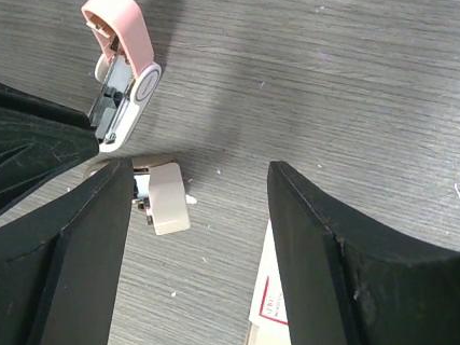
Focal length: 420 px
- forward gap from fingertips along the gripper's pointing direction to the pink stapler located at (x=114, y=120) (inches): 2.9
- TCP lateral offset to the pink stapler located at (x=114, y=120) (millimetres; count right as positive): -50
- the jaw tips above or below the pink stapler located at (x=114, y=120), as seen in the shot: below
